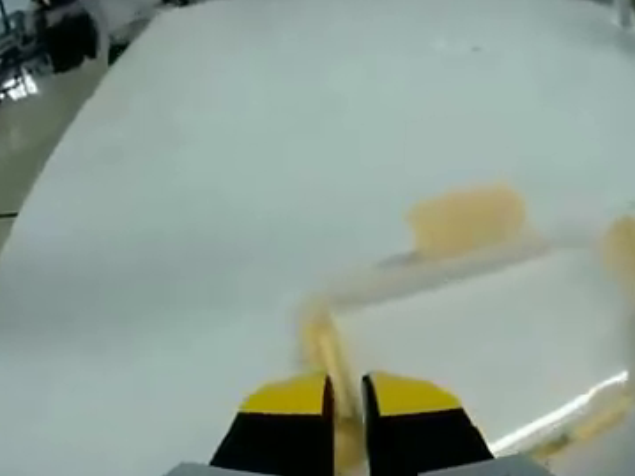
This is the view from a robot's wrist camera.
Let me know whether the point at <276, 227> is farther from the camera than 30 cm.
Nope.
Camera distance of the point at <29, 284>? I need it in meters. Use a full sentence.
Seen from the camera, the point at <29, 284> lies at a depth of 0.219 m.
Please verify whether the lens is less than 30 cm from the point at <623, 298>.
Yep.
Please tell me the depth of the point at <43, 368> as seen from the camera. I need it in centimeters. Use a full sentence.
The range from the camera to the point at <43, 368> is 17.1 cm.
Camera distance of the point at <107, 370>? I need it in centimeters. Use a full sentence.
The distance from the camera to the point at <107, 370> is 17.1 cm.
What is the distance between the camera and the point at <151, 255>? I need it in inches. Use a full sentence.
From the viewpoint of this photo, the point at <151, 255> is 9.0 in away.
